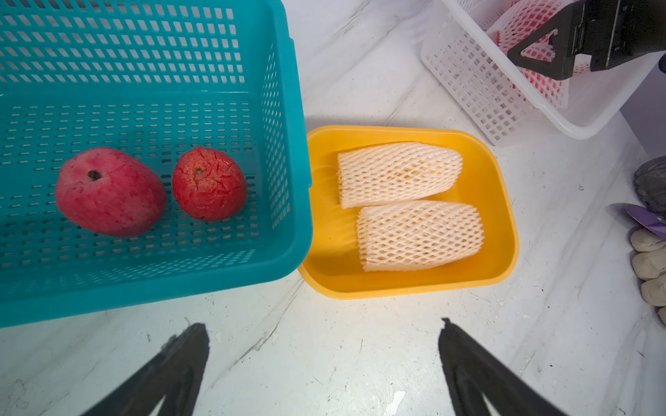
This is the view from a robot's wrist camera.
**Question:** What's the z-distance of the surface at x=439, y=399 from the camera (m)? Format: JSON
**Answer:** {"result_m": 0.258}

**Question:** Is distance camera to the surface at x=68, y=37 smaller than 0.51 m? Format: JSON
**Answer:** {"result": true}

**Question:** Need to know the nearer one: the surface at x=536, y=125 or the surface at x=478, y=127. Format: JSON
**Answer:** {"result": "surface at x=536, y=125"}

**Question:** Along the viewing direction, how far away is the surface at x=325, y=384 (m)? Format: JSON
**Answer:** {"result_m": 0.243}

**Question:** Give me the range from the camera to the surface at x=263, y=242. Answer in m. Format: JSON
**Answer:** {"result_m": 0.264}

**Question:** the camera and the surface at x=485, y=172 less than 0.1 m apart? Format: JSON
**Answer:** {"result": false}

